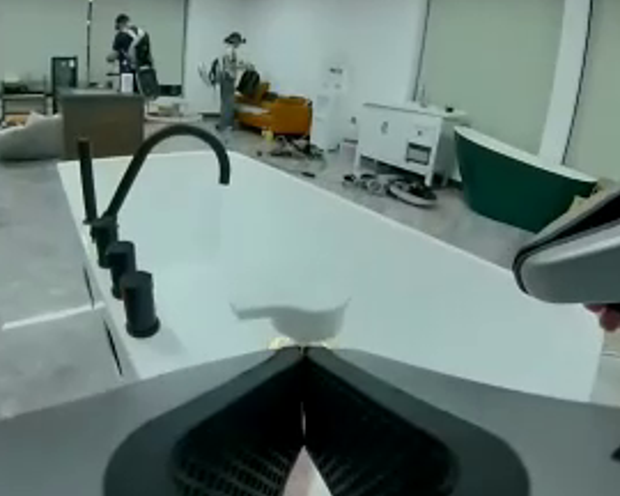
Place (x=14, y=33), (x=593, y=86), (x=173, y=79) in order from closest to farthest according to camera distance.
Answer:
(x=593, y=86), (x=14, y=33), (x=173, y=79)

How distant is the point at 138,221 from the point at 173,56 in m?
4.815

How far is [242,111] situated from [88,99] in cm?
379.8

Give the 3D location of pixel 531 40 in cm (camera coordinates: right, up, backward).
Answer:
(217.3, 188.4, -260.3)

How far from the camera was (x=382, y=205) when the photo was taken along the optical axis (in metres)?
2.953

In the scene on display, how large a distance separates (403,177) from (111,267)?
3.466m

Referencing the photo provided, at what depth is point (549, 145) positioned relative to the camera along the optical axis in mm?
2711

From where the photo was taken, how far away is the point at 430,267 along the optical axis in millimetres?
833

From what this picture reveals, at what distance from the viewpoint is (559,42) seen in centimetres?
243.8

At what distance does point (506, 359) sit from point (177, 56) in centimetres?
586.6

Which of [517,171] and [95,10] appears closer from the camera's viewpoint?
[517,171]

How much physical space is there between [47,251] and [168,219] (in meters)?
0.817

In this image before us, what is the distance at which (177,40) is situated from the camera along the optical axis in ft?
15.163

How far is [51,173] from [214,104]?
11.741 feet

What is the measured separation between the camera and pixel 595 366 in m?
0.520

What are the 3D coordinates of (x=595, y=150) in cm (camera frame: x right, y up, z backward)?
(257.0, 74.9, -251.9)

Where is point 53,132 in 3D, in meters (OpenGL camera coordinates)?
(-2.463, 1.014, -2.700)

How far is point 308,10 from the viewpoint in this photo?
13.857 feet

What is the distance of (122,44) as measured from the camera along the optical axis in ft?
11.329

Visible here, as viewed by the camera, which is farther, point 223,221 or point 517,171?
point 517,171

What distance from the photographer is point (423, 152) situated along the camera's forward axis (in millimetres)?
3368

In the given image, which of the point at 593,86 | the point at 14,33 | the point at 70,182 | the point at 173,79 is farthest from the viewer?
the point at 173,79

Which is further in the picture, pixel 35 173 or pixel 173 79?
pixel 173 79
